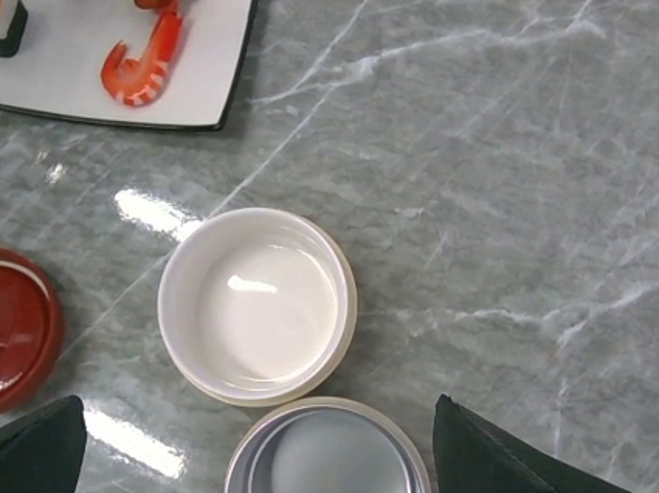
Please estimate how far the white plate @ [81, 11] lies ahead of the gripper tips along its pointing axis.
A: 0.166 metres B: 0.363 metres
Answer:
B
Left or right of the claw is the white plate @ [81, 11]?
A: right B: left
Answer:
B
